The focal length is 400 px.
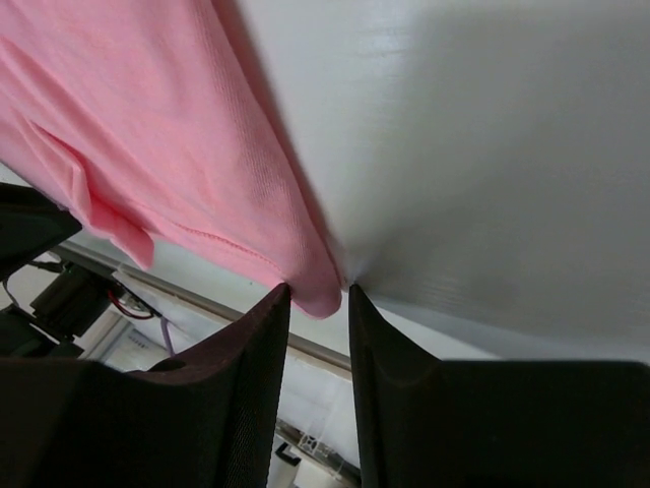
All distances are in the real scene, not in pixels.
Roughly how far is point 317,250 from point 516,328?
65mm

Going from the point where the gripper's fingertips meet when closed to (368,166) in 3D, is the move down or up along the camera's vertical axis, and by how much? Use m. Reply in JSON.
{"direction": "up", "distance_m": 0.037}

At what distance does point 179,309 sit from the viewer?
335 mm

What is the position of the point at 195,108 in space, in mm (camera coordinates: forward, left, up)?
(101, 35, 34)

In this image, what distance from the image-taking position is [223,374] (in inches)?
2.67

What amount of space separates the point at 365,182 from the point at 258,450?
0.219 feet

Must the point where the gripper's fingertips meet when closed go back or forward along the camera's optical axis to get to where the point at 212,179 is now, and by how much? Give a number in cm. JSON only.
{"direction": "back", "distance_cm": 2.6}

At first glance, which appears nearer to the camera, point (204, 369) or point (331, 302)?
point (204, 369)

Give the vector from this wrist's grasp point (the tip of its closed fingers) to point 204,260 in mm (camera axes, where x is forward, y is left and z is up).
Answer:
(70, 65, 8)

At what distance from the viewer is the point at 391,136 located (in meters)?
0.083

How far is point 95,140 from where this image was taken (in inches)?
5.70

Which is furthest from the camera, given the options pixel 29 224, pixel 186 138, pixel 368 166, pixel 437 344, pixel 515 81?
pixel 29 224

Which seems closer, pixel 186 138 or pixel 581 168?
pixel 581 168

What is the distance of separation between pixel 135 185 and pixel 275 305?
0.274 ft

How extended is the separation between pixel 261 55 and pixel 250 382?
0.221 ft

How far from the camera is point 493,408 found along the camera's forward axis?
32mm

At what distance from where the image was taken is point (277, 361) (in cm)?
11.6

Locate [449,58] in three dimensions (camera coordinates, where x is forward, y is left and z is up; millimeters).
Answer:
(64, -19, 29)

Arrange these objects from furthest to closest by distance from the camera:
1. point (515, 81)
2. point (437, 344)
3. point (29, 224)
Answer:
point (29, 224)
point (437, 344)
point (515, 81)

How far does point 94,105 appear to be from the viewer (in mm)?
130

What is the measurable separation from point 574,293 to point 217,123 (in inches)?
3.74

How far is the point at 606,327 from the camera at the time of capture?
0.095m

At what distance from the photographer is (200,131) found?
10.8 centimetres

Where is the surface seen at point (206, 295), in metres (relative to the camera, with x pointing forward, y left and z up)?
(0.281, 0.090, -0.038)

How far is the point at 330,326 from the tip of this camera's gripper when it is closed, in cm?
5.3

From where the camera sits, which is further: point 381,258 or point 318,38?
point 381,258

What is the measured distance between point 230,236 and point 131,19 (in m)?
0.080
